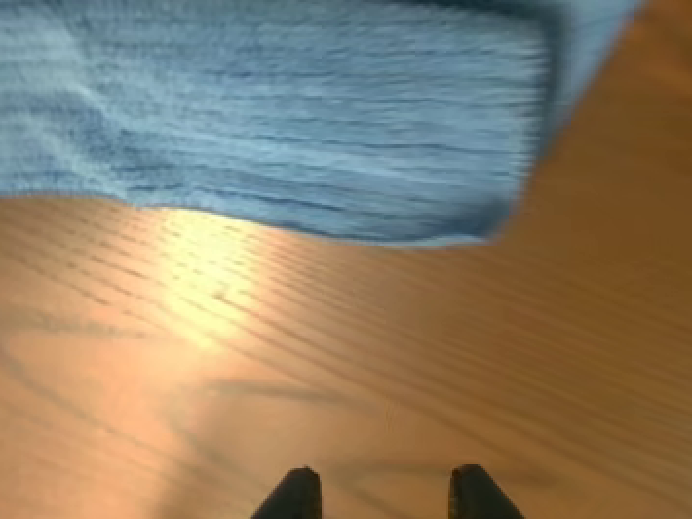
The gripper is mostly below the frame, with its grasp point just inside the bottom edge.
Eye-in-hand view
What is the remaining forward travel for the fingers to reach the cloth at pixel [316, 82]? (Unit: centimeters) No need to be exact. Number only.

17

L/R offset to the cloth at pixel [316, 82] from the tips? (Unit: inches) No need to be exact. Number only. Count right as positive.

-1

